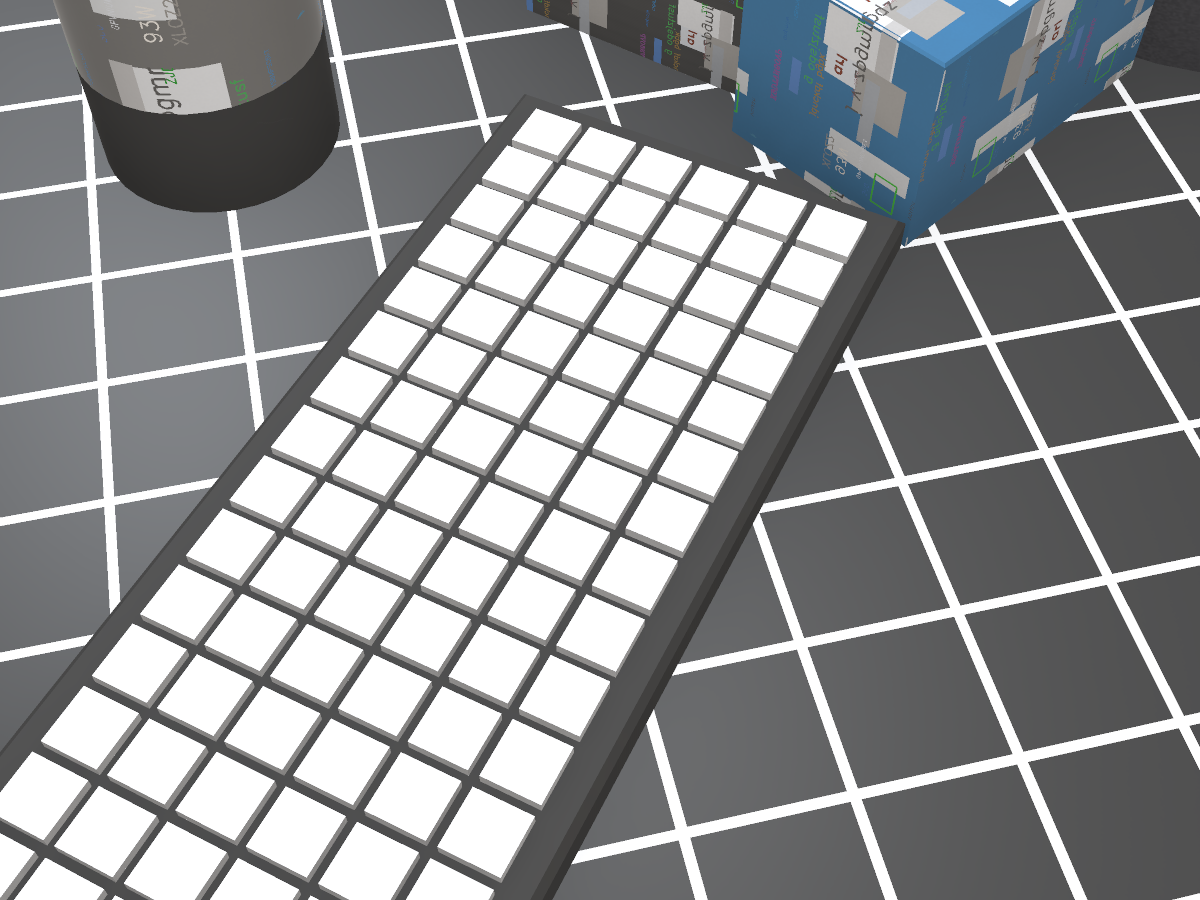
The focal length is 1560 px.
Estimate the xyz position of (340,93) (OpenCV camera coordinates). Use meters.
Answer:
(-0.087, -0.119, 0.520)

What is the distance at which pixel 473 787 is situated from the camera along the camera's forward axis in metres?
0.353

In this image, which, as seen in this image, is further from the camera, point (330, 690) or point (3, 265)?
point (3, 265)

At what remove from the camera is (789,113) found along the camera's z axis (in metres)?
0.481

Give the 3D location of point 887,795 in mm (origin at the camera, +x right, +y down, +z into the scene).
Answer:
(68, 82, 371)

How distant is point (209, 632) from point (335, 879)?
0.243 ft

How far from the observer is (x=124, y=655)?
374mm

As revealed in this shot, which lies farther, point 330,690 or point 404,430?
point 404,430

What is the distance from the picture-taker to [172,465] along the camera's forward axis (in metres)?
0.428

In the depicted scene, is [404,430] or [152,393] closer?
[404,430]

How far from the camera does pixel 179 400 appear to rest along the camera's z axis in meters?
0.442

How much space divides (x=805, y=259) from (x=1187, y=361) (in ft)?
0.376

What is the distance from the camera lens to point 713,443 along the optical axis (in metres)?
0.412

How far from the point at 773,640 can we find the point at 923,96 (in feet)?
0.521

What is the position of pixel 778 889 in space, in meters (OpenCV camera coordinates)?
(0.041, 0.101, 0.357)

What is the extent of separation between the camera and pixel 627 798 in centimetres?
37.0

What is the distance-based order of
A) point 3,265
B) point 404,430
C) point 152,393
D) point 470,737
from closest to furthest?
point 470,737 → point 404,430 → point 152,393 → point 3,265

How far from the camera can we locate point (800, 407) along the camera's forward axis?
42.4 centimetres

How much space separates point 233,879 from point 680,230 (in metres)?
0.223

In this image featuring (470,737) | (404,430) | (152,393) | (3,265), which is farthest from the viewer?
(3,265)

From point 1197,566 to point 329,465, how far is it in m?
0.230

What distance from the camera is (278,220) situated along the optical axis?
48.5cm
